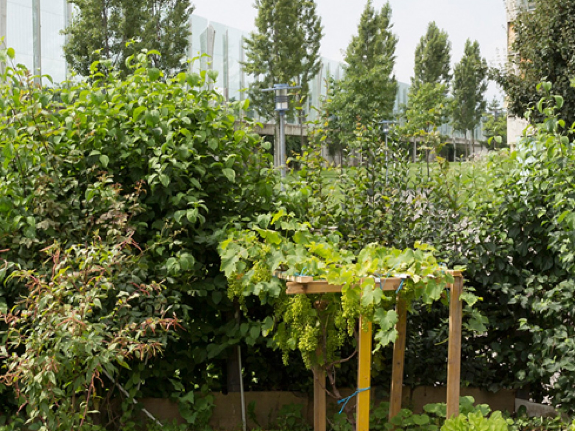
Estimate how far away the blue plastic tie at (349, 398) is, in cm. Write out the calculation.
Edge pixels: (337, 413), (370, 386)
Physical span ≈ 23.9 cm
Span in pixels = √((370 − 337)² + (413 − 386)²) = 43 px
Focal length ≈ 800 px
Distance from the camera = focal length × physical span / span in pixels = 800 × 23.9 / 43 = 444.7 cm
